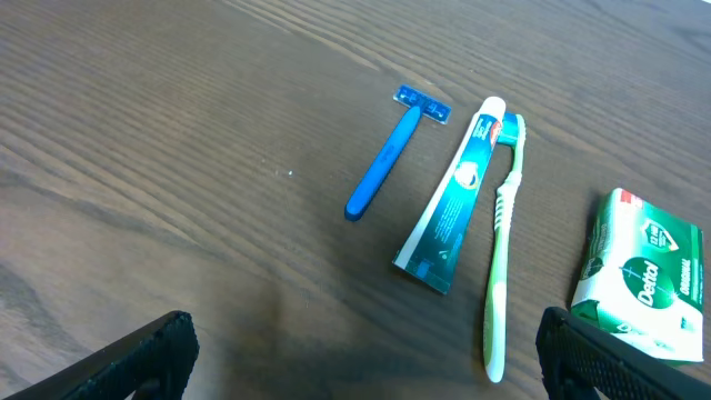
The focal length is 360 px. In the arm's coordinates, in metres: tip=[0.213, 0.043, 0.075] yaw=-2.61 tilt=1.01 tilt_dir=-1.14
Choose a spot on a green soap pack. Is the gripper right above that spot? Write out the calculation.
Green soap pack: at (638, 298)
Where the gripper would land: (323, 368)
Offset right in the picture ≈ 0.155 m
Offset up in the picture ≈ 0.033 m
Picture right, in the arm's axes = (cos(yaw), sin(yaw)) = (cos(-2.61), sin(-2.61)) = (-0.862, -0.507)
Picture up, in the arm's axes = (-sin(yaw), cos(yaw)) = (0.507, -0.862)
Move = offset right × picture right + offset up × picture up = 0.155 × (-0.862, -0.507) + 0.033 × (0.507, -0.862) = (-0.117, -0.107) m
New position = tip + move = (0.213, 0.043) + (-0.117, -0.107) = (0.096, -0.064) m
Length of the move = √((-0.117)² + (-0.107)²) = 0.159 m
Lined up (within 0.02 m)? 0.159 ≥ 0.02, so no
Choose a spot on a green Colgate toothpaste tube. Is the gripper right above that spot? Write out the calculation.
Green Colgate toothpaste tube: at (428, 256)
Where the gripper would land: (323, 368)
Offset right in the picture ≈ 0.053 m
Offset up in the picture ≈ 0.057 m
Picture right, in the arm's axes = (cos(yaw), sin(yaw)) = (cos(-2.61), sin(-2.61)) = (-0.862, -0.507)
Picture up, in the arm's axes = (-sin(yaw), cos(yaw)) = (0.507, -0.862)
Move = offset right × picture right + offset up × picture up = 0.053 × (-0.862, -0.507) + 0.057 × (0.507, -0.862) = (-0.017, -0.076) m
New position = tip + move = (0.213, 0.043) + (-0.017, -0.076) = (0.196, -0.033) m
Length of the move = √((-0.017)² + (-0.076)²) = 0.078 m
Lined up (within 0.02 m)? 0.078 ≥ 0.02, so no
